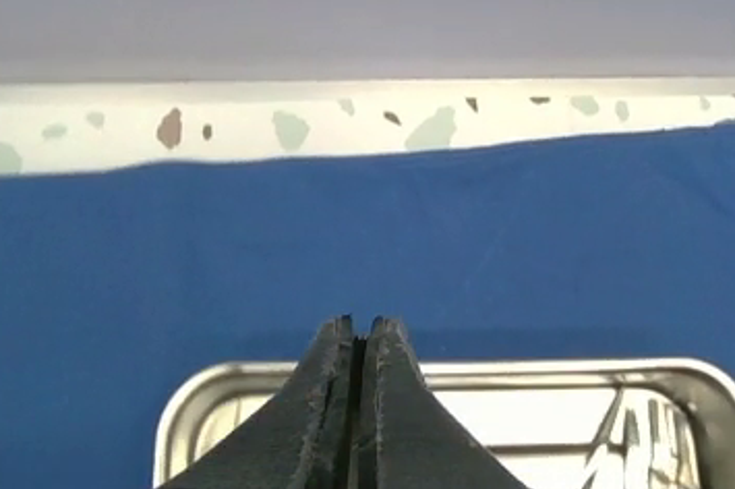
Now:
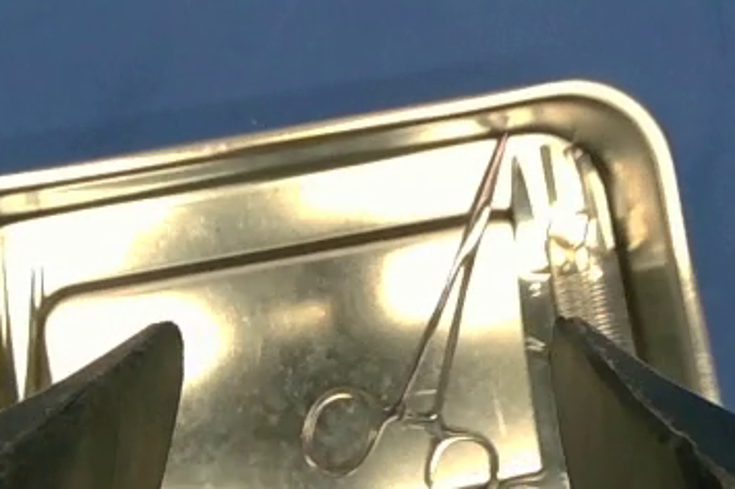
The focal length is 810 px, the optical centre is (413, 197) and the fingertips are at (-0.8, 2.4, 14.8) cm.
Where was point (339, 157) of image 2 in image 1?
[501, 385]
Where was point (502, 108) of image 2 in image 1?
[625, 371]
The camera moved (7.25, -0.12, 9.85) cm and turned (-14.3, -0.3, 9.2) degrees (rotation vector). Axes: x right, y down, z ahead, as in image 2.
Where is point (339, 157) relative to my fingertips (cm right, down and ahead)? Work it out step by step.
Match in image 1: (501, 385)
Lens distortion: small
Corrected for the turn = (501, 385) rotated by (14.3, 0.3, -9.2) degrees = (515, 164)
Disparity in x = 515 - 339 = 176 px
Pixels from centre = 515 - 413 = 102 px
Depth = (focal length * move right - pixels from centre * move ahead) / disparity = (810 * 7.25 - 102 * 9.85) / 176 = (5872.5 - 1004.7) / 176 = 4867.8 / 176 = 27.7 cm
Right of the camera = (x - centre x) * depth / focal length = (339 - 413) * 27.7 / 810 = -2.5 cm
Down from the camera = (y - centre y) * depth / focal length = (157 - 197) * 27.7 / 810 = -1.4 cm
Offset = (right, down, depth) - fingertips = (-2.5, -1.4, 27.7) - (-0.8, 2.4, 14.8) = (-1.7, -3.8, 12.9) cm
If I closed now, would that point be between the fingertips? no
